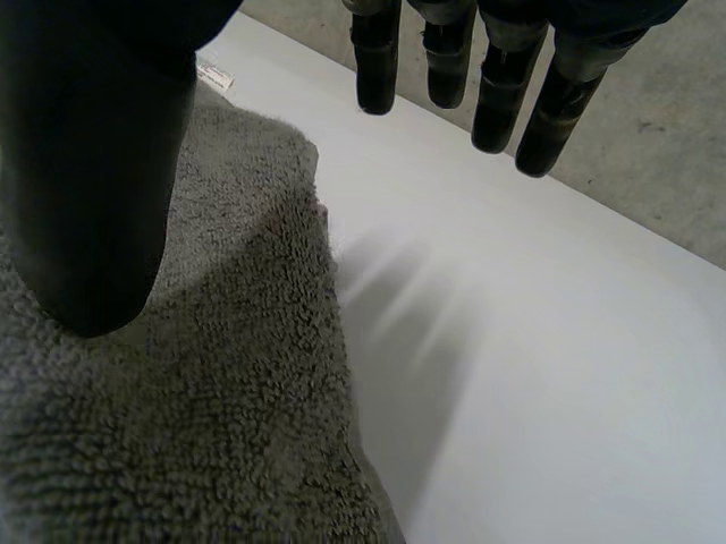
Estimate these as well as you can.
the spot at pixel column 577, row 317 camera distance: 35 centimetres
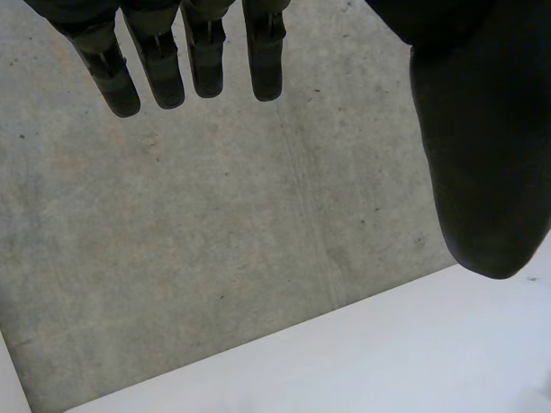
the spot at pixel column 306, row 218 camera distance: 69 centimetres
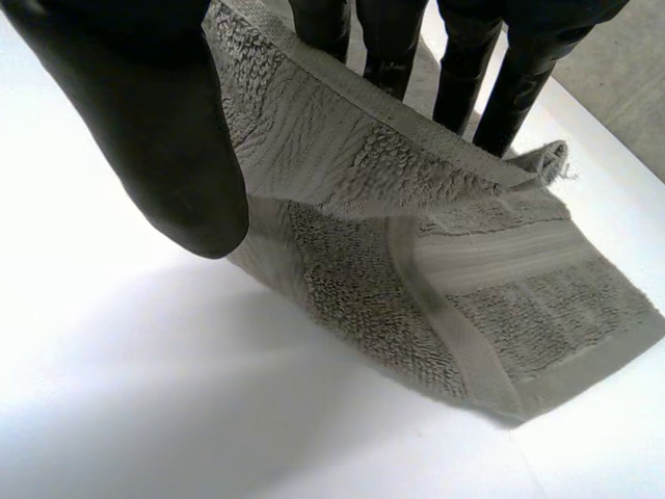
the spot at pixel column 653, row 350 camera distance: 29 centimetres
